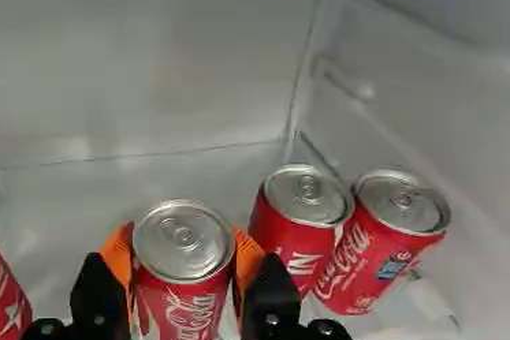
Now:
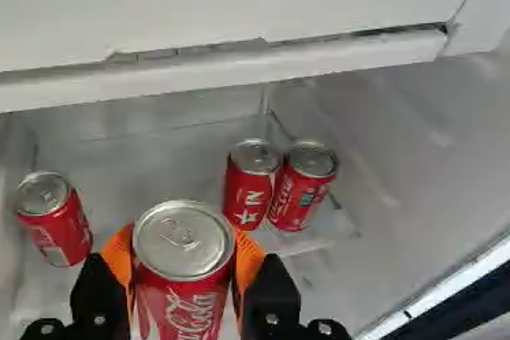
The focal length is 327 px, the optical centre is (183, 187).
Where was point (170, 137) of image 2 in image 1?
[167, 163]
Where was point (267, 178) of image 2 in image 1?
[328, 232]
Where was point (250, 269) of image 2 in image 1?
on the gripper
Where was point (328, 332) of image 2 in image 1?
on the gripper
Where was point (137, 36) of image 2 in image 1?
out of view
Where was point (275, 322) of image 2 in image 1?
on the gripper
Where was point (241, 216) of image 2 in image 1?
hidden
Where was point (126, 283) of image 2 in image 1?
on the gripper
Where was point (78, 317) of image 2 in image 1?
on the gripper
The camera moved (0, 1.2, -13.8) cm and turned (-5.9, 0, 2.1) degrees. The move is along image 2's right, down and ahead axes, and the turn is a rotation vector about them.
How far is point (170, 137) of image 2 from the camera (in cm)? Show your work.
Same point in image 1: (167, 163)
Lens distortion: small
Without the rotation = (167, 163) rotated by (5.9, 0, -2.1) degrees = (165, 129)
Shift in y = 129 - 137 = -8 px, too small to triangulate
Depth by eye: about 54.1 cm
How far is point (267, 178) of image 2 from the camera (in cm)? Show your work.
Same point in image 1: (328, 232)
Lens distortion: small
Without the rotation = (328, 232) rotated by (5.9, 0, -2.1) degrees = (328, 193)
Shift in x = 328 - 267 = 61 px
Pixels from centre = 328 - 183 = 145 px
Depth = (focal length * move right - pixels from centre * move ahead) / shift = (327 * 0 - 145 * (-13.8)) / 61 = (0 - (-2001)) / 61 = 2001 / 61 = 32.8 cm
